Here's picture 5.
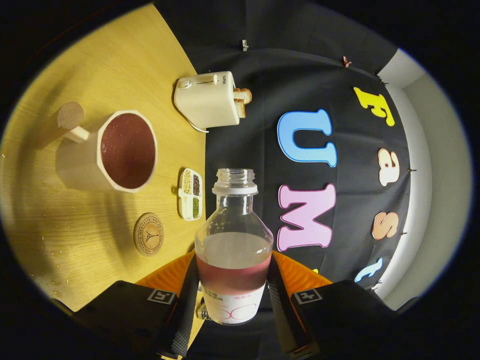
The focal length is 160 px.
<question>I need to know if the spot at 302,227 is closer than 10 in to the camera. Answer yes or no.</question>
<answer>no</answer>
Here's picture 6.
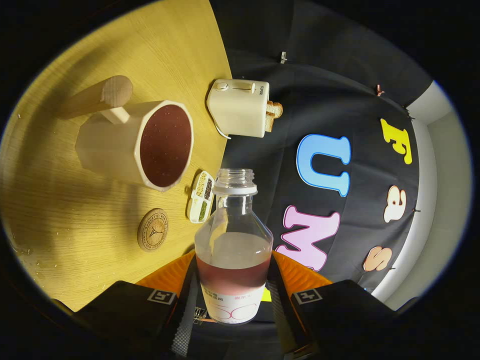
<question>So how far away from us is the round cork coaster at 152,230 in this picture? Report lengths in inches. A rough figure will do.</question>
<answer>9 in</answer>
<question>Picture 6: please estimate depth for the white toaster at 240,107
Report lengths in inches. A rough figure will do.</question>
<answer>15 in</answer>
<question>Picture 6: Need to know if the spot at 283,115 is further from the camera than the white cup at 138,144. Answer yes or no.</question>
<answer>yes</answer>
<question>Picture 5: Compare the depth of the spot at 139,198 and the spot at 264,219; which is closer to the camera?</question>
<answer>the spot at 139,198</answer>
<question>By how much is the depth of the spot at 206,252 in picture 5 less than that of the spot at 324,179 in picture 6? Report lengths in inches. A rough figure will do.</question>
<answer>24 in</answer>
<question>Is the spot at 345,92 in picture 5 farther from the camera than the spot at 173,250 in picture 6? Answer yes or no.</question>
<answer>yes</answer>
